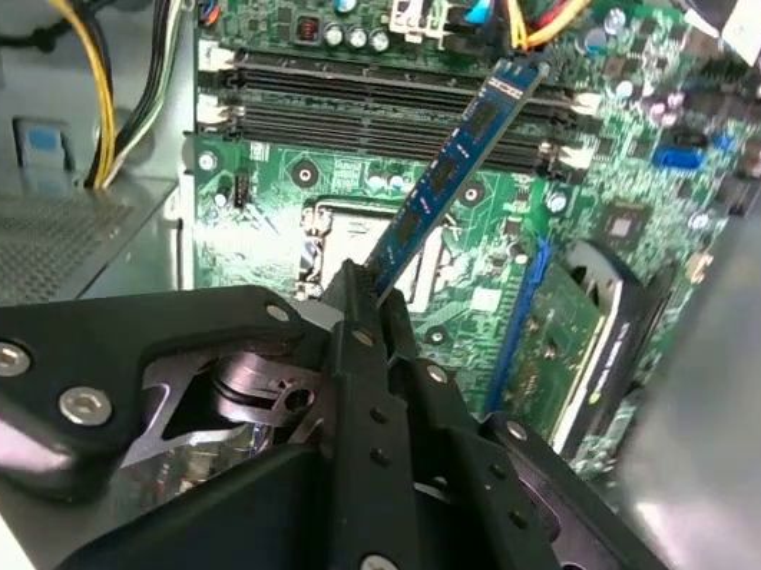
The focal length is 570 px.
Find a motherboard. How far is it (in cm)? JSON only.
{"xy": [551, 285], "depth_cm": 24.6}
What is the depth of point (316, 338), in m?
0.122
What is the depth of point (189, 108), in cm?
24.7
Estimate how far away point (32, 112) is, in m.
0.250
